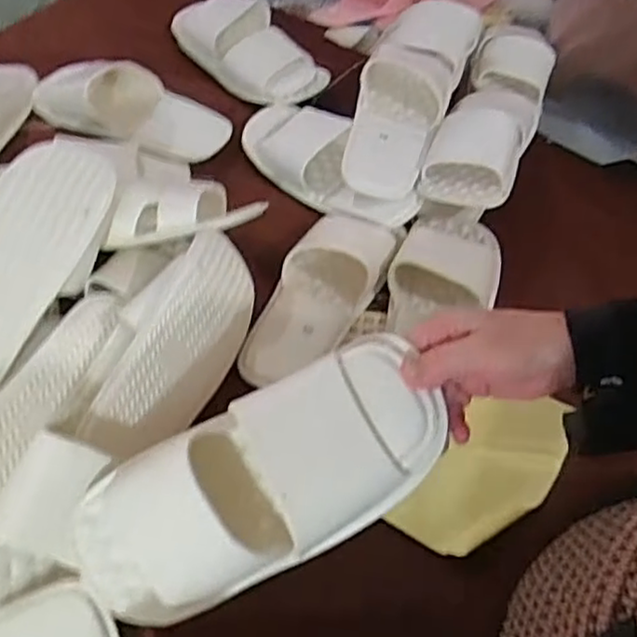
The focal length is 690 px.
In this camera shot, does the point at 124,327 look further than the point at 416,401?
Yes

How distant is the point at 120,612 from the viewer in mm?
478

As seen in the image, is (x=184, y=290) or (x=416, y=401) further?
(x=184, y=290)

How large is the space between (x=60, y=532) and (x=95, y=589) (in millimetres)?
47

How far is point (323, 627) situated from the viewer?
527 mm

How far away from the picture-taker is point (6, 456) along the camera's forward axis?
21.25 inches

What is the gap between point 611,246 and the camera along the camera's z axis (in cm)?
71.2

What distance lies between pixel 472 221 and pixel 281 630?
0.423 meters

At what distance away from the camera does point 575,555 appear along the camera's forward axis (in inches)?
16.64

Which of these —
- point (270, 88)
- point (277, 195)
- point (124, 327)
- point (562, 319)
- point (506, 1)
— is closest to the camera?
point (562, 319)

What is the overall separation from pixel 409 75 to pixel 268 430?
469 mm

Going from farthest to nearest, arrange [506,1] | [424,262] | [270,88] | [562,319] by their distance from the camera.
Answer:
[506,1] → [270,88] → [424,262] → [562,319]

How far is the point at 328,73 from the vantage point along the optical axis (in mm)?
858

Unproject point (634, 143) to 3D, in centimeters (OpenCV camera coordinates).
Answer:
(43.1, -24.0, 93.4)

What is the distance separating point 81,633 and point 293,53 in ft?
2.212

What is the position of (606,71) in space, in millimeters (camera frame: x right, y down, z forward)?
(378, -326, 889)

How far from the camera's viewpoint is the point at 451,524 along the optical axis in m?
0.560

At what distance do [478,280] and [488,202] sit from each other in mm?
86

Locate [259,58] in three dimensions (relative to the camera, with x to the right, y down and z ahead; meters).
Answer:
(-0.074, -0.325, 0.832)

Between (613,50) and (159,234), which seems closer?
(159,234)

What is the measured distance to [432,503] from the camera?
1.881 ft

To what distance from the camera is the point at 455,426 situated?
495mm

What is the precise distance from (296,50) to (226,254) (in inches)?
14.48
